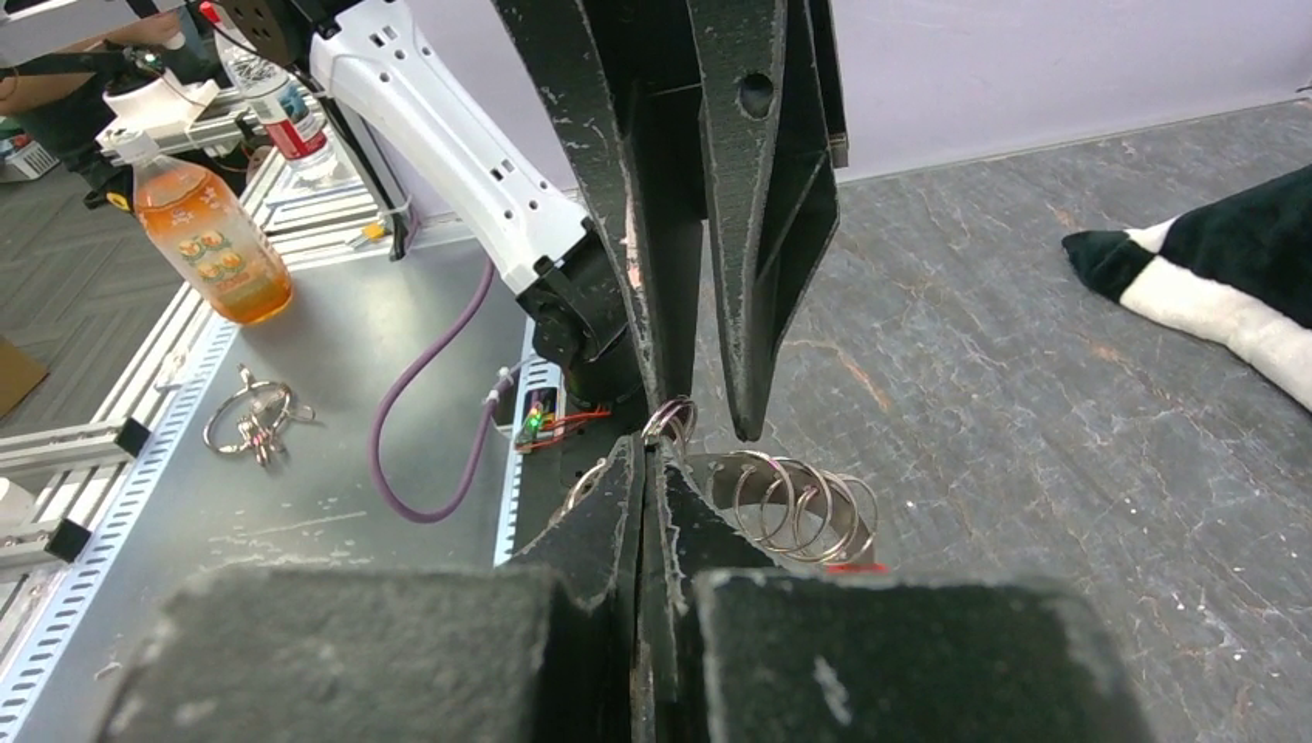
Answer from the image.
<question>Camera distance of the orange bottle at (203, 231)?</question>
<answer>Approximately 636 millimeters</answer>
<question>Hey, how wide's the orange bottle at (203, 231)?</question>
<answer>Approximately 83 millimeters</answer>
